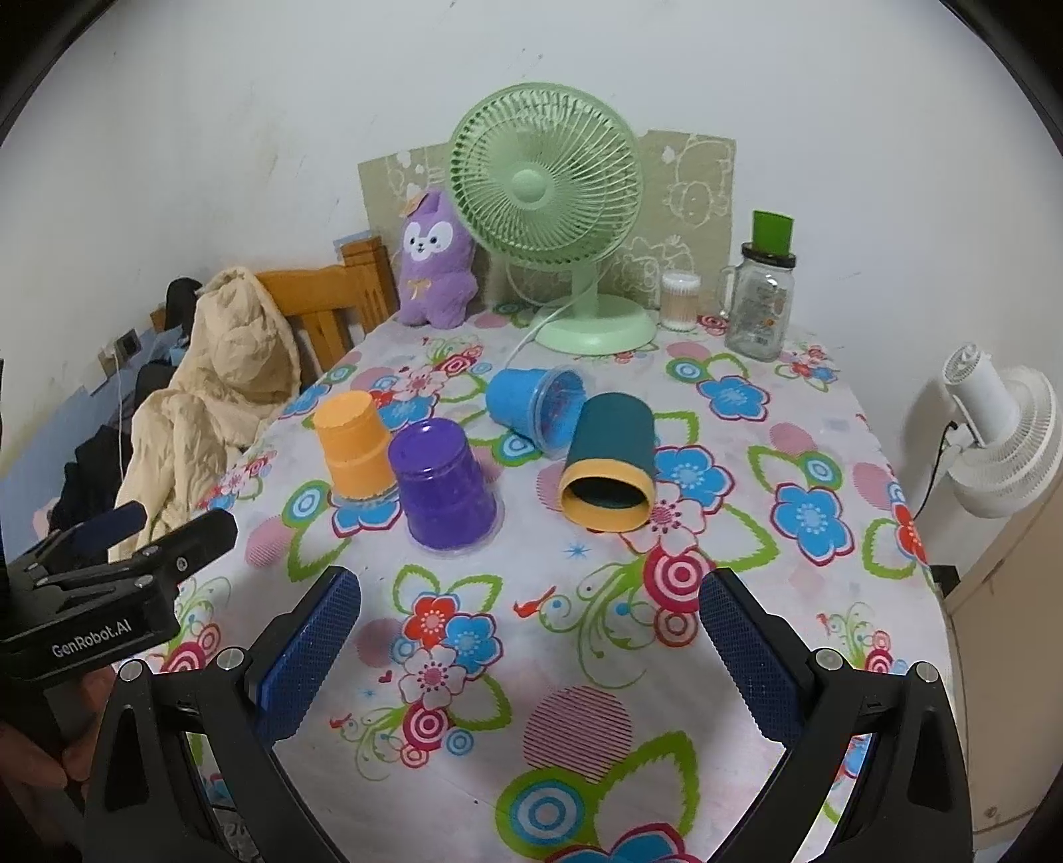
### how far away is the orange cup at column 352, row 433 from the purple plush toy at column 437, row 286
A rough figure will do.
About 14 inches.

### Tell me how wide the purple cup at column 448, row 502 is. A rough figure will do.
About 2 inches.

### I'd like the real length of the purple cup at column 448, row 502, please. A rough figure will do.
About 4 inches.

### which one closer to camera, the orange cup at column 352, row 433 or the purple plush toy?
The orange cup.

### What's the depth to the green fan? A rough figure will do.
About 13 inches.

